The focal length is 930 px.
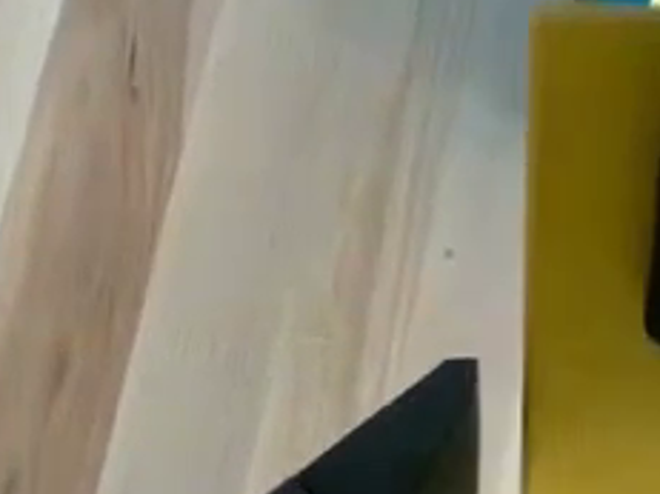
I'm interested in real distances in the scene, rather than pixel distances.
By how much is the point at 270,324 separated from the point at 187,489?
5.8 cm

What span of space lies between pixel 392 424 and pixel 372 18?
0.265 m

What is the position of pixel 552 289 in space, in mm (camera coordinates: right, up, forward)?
(24, -5, 98)

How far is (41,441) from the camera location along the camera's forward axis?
0.303 meters

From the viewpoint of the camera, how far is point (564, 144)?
0.305ft

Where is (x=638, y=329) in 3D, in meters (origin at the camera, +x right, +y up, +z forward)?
(0.033, -0.009, 0.095)

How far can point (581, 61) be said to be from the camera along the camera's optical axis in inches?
3.51

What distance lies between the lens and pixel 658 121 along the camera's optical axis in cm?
8.8

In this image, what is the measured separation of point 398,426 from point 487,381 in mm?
260

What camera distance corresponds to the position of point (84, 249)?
1.010 feet

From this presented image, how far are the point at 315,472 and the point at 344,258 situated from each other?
250 mm

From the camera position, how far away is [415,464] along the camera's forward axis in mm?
78

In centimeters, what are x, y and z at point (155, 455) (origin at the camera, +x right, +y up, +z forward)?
(-5.2, -6.5, 31.1)

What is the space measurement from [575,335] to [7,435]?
9.39 inches

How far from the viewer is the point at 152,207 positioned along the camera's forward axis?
1.028ft

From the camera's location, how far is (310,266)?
32.5 cm

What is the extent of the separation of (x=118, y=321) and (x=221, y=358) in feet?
0.109

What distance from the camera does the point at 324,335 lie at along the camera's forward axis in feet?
1.068
